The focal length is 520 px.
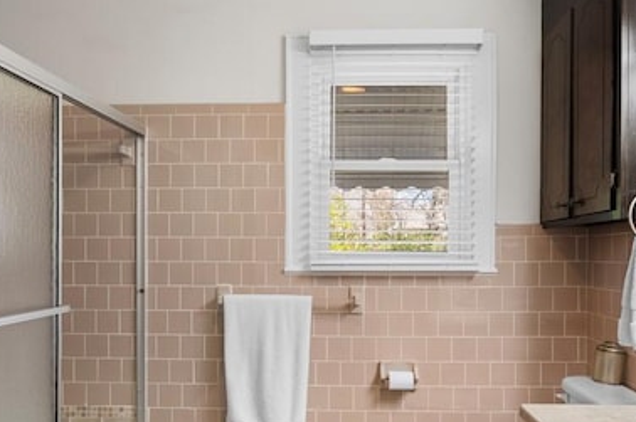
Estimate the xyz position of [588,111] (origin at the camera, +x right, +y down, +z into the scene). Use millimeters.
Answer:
(909, -328, 1736)

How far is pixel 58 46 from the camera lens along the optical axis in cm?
247

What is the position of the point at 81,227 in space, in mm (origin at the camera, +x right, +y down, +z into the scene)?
(-1000, 82, 2298)

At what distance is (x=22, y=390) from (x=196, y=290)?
826 mm

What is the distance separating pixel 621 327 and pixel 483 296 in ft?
2.73

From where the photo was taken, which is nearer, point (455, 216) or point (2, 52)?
point (2, 52)

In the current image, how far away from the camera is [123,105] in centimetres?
239

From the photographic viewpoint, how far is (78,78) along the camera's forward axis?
96.0 inches

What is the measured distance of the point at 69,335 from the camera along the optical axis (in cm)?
223

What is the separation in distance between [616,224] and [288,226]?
4.25ft

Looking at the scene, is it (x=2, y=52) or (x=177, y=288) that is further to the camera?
(x=177, y=288)

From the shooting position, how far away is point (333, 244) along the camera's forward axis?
2.23 metres

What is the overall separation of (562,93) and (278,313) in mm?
1407

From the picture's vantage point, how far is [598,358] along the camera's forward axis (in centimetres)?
183

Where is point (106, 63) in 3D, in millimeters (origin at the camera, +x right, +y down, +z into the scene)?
(-915, -634, 2429)

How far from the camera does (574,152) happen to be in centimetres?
185

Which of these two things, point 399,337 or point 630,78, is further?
point 399,337

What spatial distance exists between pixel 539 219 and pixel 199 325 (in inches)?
60.4

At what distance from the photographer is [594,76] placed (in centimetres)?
169

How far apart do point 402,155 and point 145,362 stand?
1436mm

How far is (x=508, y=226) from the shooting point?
2.19 m
